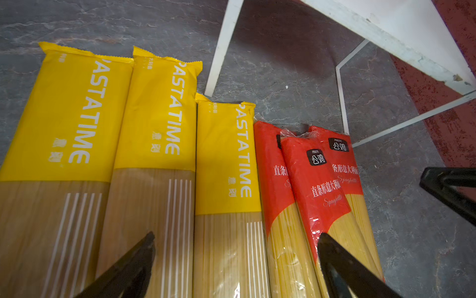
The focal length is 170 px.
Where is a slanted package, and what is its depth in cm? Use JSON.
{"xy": [230, 267], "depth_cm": 16.7}
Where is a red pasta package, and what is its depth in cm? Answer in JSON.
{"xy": [323, 205], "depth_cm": 20.3}
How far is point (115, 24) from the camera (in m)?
0.248
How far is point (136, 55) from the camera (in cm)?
22.5
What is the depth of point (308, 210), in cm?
19.7
